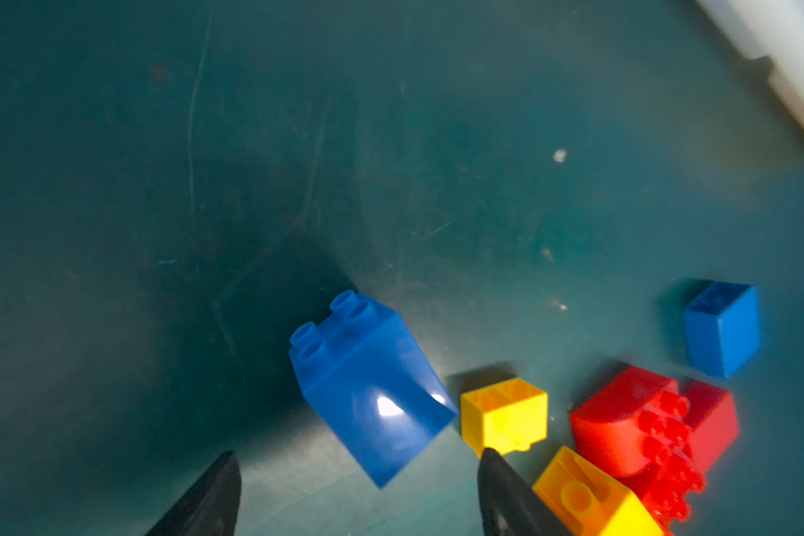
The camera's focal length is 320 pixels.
Can you confirm whether the gripper is to the right of the yellow brick seen at x=504, y=410? Answer: no
Relative to the blue brick seen at x=371, y=386, is the yellow brick seen at x=504, y=410 farther from or closer to the camera? Answer: farther
Taking the blue brick seen at x=371, y=386 as the reference point, is the yellow brick seen at x=504, y=410 to the right or to the left in the picture? Answer: right
